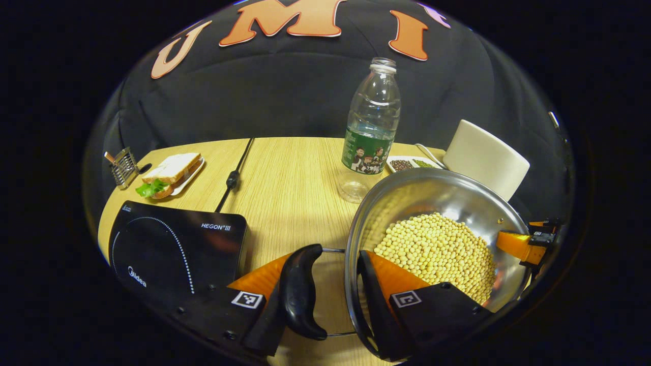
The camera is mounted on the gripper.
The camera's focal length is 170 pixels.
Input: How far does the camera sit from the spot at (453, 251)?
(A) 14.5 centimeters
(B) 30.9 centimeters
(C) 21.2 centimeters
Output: (A)
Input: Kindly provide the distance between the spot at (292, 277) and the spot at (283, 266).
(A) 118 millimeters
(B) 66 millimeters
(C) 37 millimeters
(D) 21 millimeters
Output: (D)
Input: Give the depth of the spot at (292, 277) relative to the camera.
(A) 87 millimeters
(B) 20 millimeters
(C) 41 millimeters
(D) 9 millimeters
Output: (A)
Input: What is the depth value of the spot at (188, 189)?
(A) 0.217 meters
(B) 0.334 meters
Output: (A)
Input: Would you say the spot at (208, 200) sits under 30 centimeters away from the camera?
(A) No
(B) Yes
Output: (B)
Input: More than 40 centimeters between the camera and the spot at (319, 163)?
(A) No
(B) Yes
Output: (A)
